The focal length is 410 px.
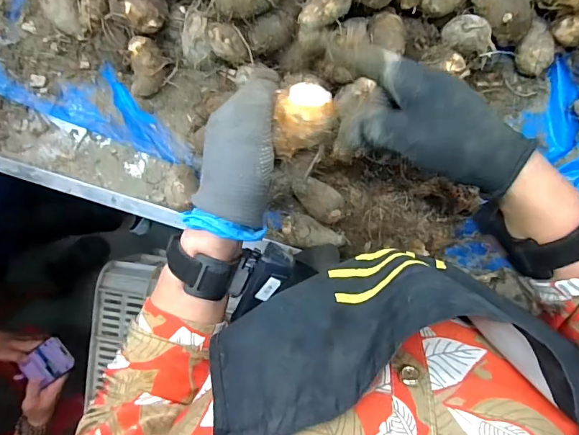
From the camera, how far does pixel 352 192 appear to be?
48.3cm

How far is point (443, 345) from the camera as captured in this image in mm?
250

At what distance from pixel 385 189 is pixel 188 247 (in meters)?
0.25

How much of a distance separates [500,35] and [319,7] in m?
0.19

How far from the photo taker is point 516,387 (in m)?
0.22

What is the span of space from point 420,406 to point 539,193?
0.532ft

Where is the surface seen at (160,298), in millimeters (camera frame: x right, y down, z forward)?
(-100, 64, 330)

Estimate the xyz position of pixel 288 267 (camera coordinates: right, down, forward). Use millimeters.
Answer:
(0, 42, 346)

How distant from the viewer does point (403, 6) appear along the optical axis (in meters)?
0.41

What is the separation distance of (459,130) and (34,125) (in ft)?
1.77

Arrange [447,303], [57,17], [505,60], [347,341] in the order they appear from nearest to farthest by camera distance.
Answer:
1. [447,303]
2. [347,341]
3. [505,60]
4. [57,17]

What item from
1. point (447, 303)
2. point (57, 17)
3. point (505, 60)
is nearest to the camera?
point (447, 303)

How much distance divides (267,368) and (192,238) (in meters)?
0.12

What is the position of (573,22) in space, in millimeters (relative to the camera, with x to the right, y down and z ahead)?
(294, -201, 412)

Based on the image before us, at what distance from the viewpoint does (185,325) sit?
329 mm

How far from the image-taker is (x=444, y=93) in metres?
0.27

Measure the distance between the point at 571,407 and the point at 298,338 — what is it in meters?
0.15

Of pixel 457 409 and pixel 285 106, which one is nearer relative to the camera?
pixel 457 409

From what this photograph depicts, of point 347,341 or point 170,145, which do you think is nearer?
point 347,341

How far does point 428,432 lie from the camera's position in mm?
204

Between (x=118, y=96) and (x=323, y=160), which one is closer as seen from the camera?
(x=323, y=160)

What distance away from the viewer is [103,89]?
54.9 centimetres

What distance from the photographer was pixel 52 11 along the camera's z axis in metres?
0.52
